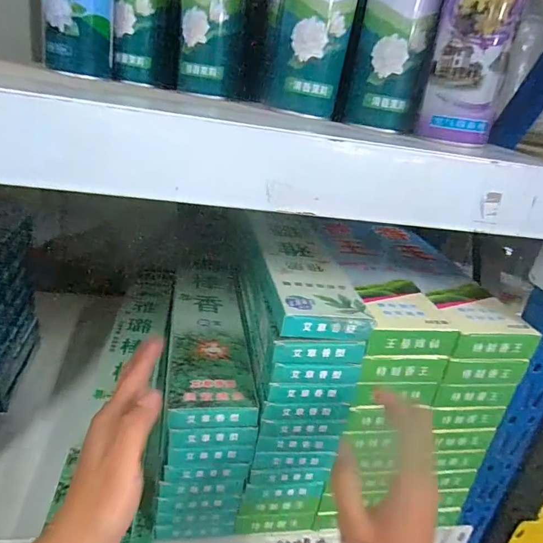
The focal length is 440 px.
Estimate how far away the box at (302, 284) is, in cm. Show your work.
Edge pixels: (260, 212), (331, 339)
Actual size ≈ 14.1 cm
Apparent size = sqrt((331 - 260)^2 + (339 - 212)^2) = 145 px
Depth = focal length * actual size / apparent size = 440 * 14.1 / 145 = 42.8 cm
